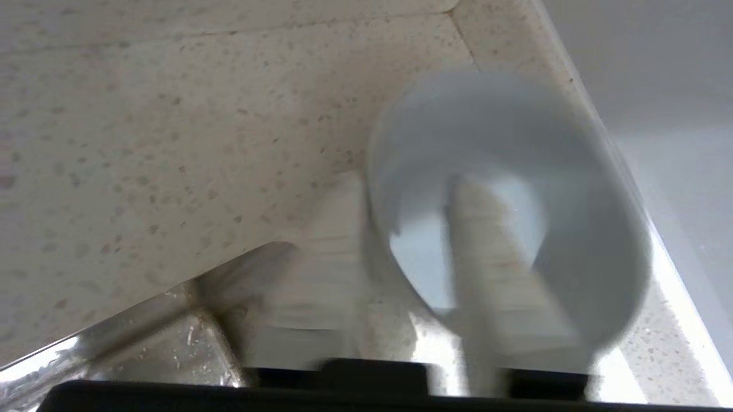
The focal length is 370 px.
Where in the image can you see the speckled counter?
(172, 142)

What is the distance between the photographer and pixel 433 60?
8.30 inches

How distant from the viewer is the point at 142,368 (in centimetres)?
27.9

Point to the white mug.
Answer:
(572, 172)

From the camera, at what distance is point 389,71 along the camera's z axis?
0.19 metres

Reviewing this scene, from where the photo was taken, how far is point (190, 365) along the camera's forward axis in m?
0.29

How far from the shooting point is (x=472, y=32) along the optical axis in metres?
0.23

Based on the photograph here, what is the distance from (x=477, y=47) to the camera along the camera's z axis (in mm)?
230

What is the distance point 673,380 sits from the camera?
0.706ft

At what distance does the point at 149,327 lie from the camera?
0.28m
